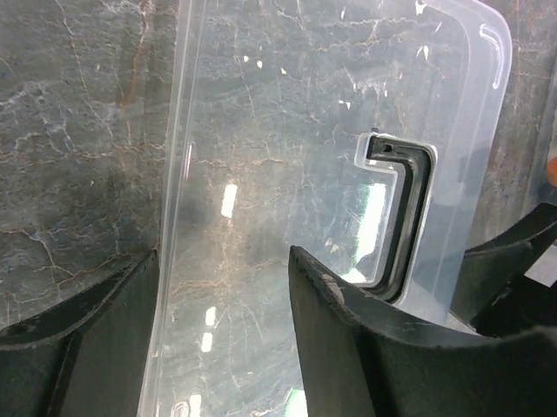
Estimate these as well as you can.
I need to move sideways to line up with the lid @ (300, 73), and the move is 0.04 meters right.
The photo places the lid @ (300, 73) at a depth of 0.17 meters.
